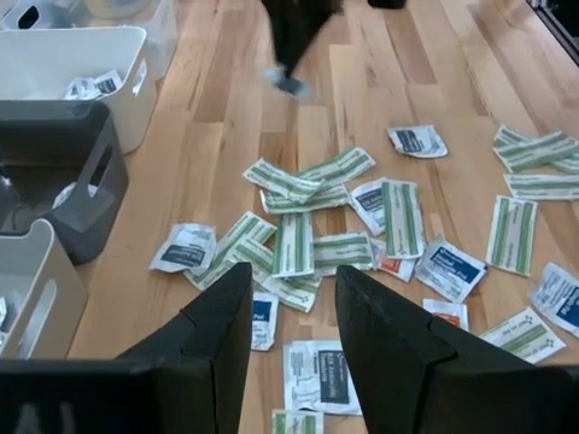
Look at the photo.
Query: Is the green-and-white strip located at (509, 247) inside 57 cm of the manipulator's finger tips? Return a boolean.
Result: true
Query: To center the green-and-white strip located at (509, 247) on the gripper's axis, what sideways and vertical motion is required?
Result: right by 20.2 cm; down by 8.2 cm
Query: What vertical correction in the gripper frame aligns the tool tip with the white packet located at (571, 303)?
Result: down by 10.9 cm
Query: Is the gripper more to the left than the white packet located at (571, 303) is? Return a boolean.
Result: true
